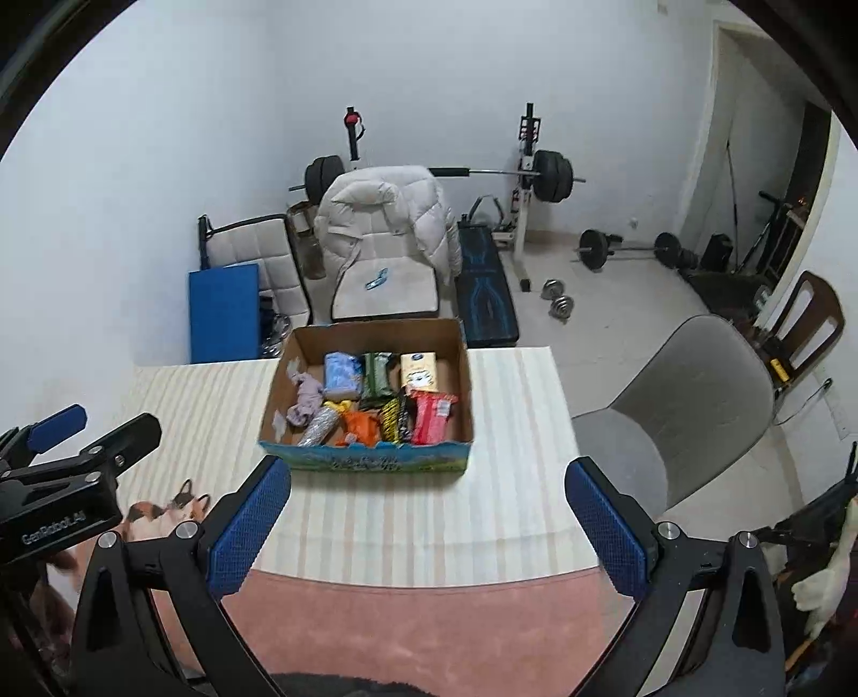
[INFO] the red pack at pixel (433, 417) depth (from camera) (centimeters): 52.9
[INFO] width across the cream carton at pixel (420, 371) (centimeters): 6.4
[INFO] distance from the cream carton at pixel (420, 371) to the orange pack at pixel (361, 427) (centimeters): 14.3
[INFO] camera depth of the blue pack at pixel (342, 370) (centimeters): 60.8
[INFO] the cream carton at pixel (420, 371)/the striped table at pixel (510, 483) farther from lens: cream carton
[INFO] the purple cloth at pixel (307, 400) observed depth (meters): 0.566
